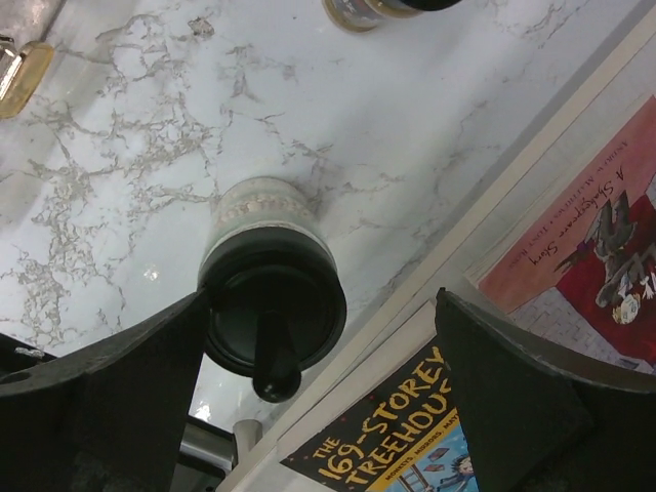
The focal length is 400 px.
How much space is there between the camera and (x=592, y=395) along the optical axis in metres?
0.062

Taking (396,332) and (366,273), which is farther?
(366,273)

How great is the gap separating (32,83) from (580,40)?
0.306m

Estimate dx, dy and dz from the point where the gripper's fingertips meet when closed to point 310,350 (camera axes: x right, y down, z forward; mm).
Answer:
(-5, 20, 11)

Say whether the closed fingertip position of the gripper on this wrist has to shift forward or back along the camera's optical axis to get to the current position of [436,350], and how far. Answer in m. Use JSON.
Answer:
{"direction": "forward", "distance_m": 0.060}

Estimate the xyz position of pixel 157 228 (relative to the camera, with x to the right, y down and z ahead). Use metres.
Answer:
(-0.104, -0.012, 0.247)

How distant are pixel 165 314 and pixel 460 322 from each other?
0.090 meters

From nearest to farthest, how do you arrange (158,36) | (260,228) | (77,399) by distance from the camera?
1. (77,399)
2. (260,228)
3. (158,36)

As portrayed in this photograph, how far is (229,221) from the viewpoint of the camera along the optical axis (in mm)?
184

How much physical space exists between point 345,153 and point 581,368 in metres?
0.194

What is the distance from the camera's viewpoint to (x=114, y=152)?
22.5 cm

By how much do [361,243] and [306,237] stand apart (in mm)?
119

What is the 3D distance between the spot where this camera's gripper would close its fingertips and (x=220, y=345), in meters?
0.042

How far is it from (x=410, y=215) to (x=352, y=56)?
4.27 inches

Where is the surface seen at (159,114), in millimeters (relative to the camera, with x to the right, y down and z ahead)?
(-93, -74, 221)

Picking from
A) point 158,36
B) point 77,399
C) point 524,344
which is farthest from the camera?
point 158,36

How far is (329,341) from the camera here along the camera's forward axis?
16.1cm

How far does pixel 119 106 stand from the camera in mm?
216

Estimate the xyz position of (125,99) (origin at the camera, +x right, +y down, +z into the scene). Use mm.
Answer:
(-109, -80, 215)

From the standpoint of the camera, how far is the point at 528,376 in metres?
0.082

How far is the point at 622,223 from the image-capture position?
0.729ft

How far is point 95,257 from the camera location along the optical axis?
9.71 inches

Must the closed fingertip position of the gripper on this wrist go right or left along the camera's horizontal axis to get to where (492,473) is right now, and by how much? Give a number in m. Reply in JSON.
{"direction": "right", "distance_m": 0.044}

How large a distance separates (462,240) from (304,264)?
107 millimetres

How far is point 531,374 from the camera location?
0.265 feet

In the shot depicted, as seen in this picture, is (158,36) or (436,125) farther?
(436,125)
